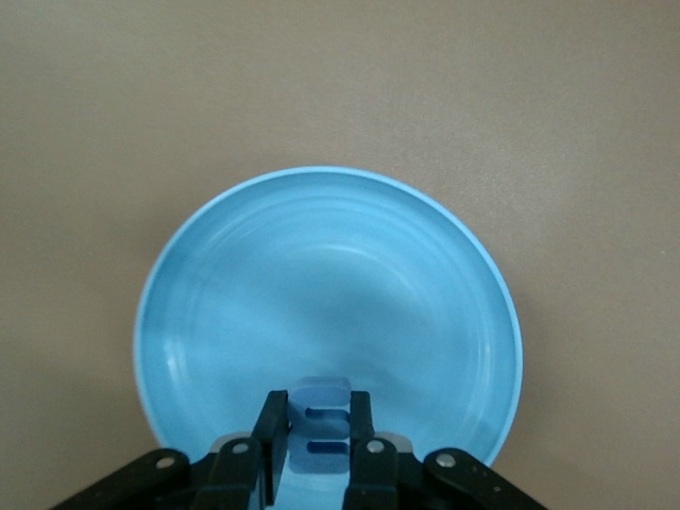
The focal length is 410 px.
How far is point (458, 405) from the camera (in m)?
0.216
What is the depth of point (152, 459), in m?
0.108
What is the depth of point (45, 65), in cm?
22.8
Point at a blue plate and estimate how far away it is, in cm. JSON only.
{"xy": [315, 270], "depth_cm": 22.1}
